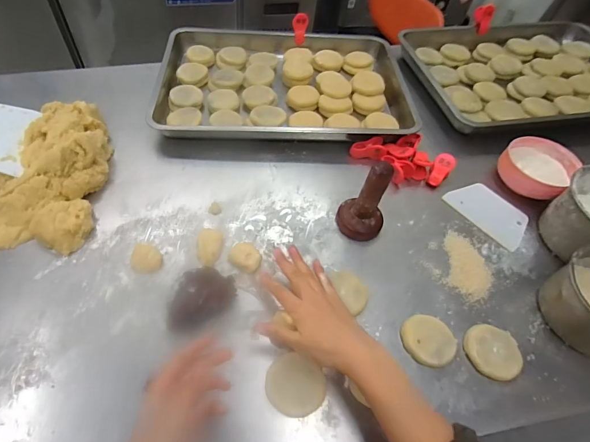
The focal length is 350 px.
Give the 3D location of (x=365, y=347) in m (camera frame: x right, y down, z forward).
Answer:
(0.071, 0.133, 0.382)

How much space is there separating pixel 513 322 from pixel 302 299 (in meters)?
0.294

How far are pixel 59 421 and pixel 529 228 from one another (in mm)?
699

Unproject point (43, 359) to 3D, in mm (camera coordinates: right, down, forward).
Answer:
(-303, 167, 387)

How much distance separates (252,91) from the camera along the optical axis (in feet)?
2.247

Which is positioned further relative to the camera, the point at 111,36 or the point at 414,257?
the point at 111,36

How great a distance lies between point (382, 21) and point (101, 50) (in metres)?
1.283

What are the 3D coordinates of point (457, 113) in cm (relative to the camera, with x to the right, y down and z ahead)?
(29.3, -19.9, 68.8)

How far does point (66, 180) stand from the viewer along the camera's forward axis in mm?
495

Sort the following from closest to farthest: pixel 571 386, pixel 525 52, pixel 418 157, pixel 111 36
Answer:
pixel 571 386, pixel 418 157, pixel 525 52, pixel 111 36

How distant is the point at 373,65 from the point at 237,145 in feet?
1.293

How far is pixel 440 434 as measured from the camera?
1.073 feet

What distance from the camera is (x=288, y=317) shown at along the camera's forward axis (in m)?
0.415

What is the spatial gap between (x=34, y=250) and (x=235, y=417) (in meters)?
0.361

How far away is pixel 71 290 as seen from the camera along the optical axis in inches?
17.21

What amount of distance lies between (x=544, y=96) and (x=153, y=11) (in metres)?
1.692

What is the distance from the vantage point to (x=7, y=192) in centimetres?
46.8

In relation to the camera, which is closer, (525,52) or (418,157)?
(418,157)

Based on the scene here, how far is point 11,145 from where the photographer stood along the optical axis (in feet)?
1.638

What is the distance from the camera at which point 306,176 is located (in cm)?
60.9

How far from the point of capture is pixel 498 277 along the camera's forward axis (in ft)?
1.764

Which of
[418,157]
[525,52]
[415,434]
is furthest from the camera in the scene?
[525,52]

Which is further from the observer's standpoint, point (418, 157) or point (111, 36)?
point (111, 36)
